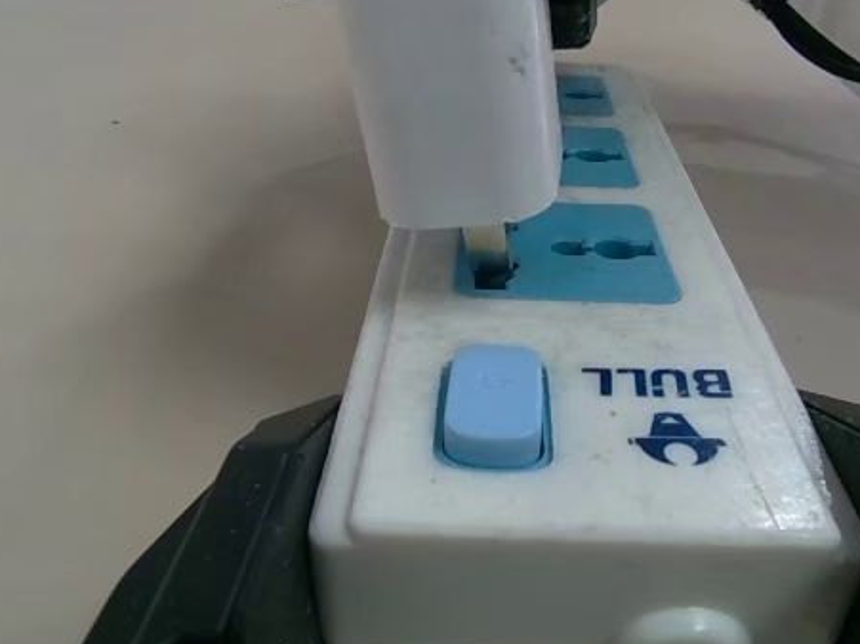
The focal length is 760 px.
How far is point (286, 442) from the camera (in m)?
0.08
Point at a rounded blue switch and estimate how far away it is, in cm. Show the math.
Pixel: (492, 410)
Opposite edges: (443, 406), (544, 406)
Size in pixels = 544 − 443 = 101 px
True size ≈ 1.1 cm
Depth = focal length × true size / size in pixels = 760 × 1.1 / 101 = 8.3 cm
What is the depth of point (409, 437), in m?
0.08
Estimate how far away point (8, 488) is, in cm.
11.6
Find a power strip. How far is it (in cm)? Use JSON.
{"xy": [576, 490], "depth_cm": 7.8}
